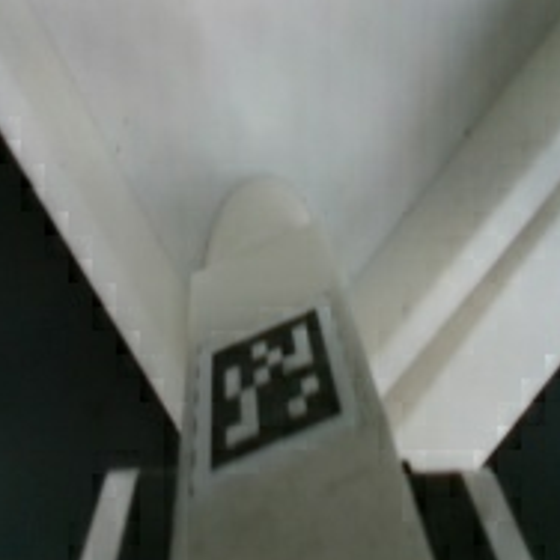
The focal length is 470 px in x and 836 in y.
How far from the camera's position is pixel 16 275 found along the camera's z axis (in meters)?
0.132

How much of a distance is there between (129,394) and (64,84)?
0.181 ft

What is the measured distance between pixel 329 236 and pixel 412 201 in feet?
0.081

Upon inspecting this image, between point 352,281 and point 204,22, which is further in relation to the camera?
point 352,281

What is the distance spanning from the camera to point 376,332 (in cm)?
12.5

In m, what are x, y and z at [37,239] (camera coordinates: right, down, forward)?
(-0.068, -0.006, 0.131)

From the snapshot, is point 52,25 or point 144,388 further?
point 144,388

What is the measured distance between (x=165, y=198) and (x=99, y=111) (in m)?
0.021

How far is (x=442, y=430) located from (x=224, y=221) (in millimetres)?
65

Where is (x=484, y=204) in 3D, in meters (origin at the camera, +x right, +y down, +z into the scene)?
(0.050, -0.010, 0.117)

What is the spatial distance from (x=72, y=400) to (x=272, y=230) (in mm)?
70

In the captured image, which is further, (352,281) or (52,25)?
(352,281)

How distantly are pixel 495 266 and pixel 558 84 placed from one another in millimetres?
30

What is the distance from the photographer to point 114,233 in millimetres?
108

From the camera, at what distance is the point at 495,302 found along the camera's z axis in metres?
0.118

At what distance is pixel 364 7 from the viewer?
0.125 meters

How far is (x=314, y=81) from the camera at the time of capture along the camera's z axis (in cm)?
12.8

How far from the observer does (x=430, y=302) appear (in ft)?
0.382

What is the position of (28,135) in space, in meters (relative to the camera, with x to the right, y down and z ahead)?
(-0.053, -0.017, 0.097)

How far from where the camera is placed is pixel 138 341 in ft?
0.353

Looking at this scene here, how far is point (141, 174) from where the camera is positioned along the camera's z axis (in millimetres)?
128
